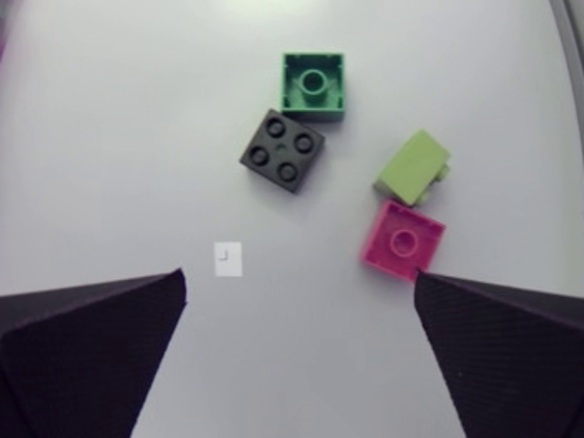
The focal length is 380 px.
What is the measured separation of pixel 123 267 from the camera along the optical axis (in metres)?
0.207

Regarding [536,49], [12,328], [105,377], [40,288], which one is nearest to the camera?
[12,328]

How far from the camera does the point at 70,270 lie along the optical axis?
0.693 feet

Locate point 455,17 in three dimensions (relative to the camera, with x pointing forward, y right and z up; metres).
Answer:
(0.191, 0.100, 0.121)

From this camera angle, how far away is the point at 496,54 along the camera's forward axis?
0.620 feet

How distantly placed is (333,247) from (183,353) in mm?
106

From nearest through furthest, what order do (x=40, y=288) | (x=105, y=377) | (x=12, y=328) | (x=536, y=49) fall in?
(x=12, y=328), (x=105, y=377), (x=536, y=49), (x=40, y=288)

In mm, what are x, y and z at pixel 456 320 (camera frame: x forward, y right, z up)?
(82, 39, -25)

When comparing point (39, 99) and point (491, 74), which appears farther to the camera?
point (39, 99)

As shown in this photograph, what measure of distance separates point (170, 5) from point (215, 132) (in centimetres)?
9.6

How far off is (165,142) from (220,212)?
0.173ft

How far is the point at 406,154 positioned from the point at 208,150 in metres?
0.106

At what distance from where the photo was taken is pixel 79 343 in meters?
0.057

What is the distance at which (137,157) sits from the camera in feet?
0.680

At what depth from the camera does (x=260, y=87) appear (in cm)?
20.1

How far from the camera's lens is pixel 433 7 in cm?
19.2

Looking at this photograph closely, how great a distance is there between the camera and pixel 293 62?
7.12 inches

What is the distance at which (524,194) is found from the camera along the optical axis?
0.615ft

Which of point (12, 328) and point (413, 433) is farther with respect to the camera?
point (413, 433)

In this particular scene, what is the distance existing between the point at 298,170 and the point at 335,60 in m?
0.060

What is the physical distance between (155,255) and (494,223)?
192mm

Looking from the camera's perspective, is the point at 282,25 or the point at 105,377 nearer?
the point at 105,377

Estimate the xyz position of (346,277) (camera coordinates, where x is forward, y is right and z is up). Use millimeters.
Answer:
(196, 29, -31)
